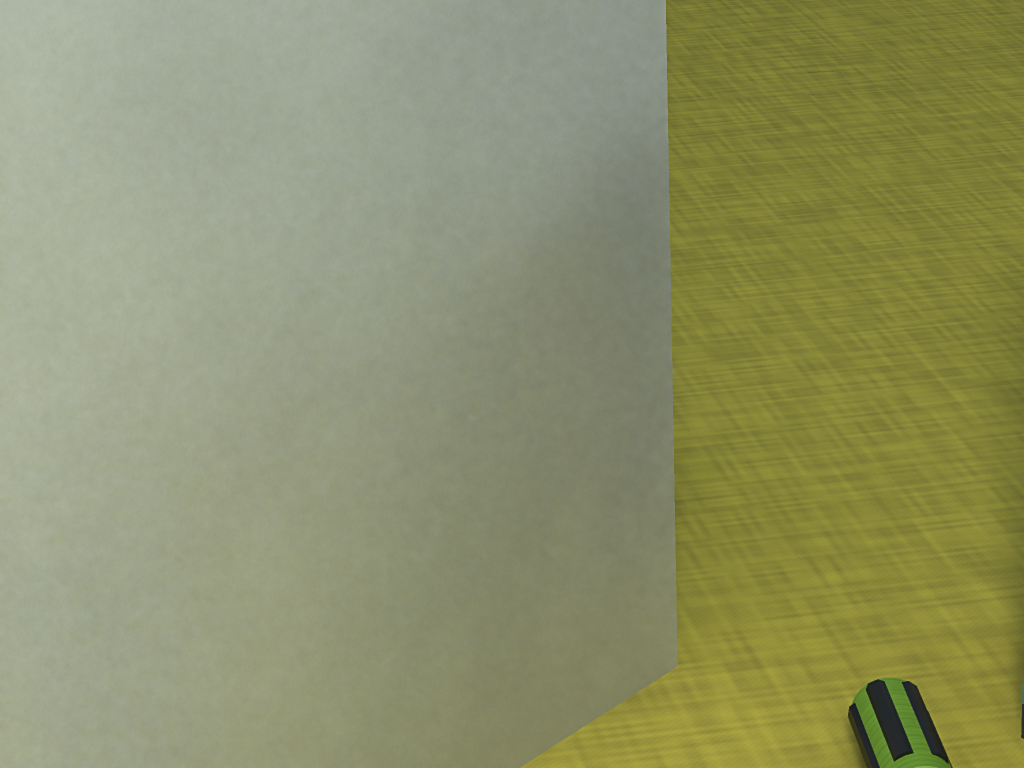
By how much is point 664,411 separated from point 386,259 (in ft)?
0.441

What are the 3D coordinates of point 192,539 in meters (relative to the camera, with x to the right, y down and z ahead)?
(-0.072, 0.035, 0.665)

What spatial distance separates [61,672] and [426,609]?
12.6 cm

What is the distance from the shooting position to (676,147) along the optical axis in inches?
51.92

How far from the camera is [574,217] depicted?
2.479 feet

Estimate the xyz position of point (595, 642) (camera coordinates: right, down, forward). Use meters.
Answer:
(0.023, 0.071, 0.803)

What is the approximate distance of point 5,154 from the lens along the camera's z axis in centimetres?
59.7

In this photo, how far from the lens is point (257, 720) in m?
0.695

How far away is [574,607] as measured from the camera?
791mm

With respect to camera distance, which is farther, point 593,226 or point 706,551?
point 706,551

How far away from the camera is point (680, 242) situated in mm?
1193

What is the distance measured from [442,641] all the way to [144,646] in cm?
10.9

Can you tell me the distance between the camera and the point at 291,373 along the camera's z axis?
68.0 cm

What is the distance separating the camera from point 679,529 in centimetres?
92.7

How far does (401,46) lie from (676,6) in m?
0.890

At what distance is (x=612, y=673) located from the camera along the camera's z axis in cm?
81.2

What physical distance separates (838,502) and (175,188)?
1.188ft

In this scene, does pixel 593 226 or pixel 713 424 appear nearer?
pixel 593 226

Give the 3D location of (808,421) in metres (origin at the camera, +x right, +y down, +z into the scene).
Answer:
(0.102, 0.013, 1.008)

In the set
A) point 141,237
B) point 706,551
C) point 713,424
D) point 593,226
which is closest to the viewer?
point 141,237

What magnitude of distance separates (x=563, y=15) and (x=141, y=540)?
179 mm

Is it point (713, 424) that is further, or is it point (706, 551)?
point (713, 424)

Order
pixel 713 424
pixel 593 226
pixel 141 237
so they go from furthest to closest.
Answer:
pixel 713 424
pixel 593 226
pixel 141 237
